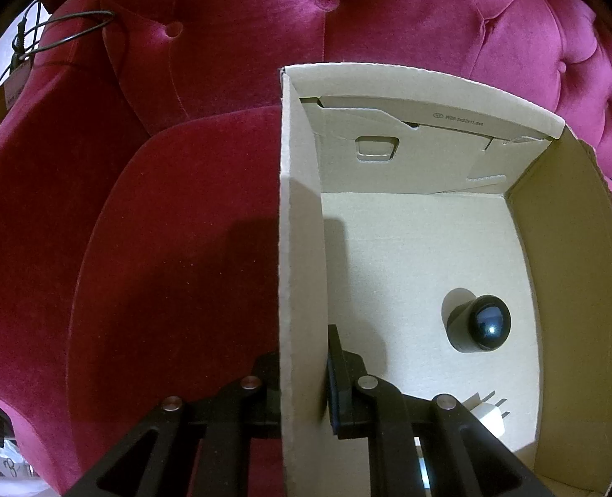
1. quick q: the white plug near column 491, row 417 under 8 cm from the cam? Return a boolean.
False
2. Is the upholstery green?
No, it's red.
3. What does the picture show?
A black gripper is over the edge of a cardboard box holding a dark rounded object and a white item with metal prongs, set on red tufted velvet seating.
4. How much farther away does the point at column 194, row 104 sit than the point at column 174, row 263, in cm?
It's 8.8 cm farther away.
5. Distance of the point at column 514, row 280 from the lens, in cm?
17.1 cm, roughly.
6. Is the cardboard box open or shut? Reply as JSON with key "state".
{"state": "open"}
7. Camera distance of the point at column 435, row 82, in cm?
About 11.1 cm from the camera.
